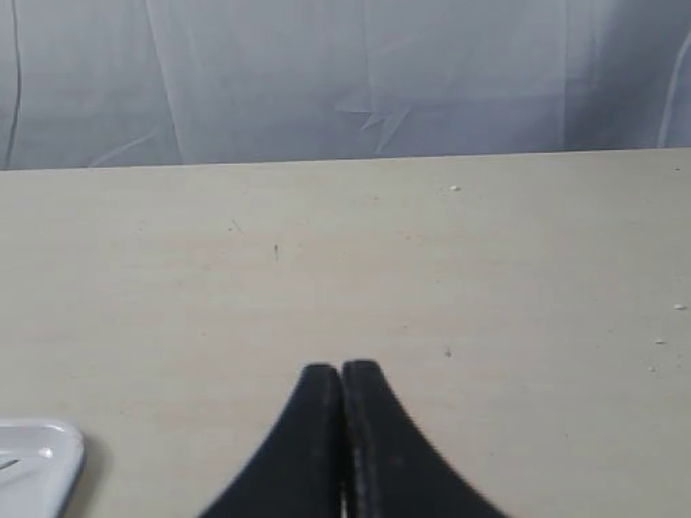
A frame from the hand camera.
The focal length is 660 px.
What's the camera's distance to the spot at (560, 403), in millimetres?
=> 382 mm
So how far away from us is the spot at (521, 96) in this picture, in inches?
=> 31.7 in
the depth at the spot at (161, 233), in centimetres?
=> 57.1 cm
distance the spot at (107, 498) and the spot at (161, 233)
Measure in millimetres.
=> 275 mm
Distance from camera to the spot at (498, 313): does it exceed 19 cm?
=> Yes
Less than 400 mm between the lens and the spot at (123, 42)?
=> No
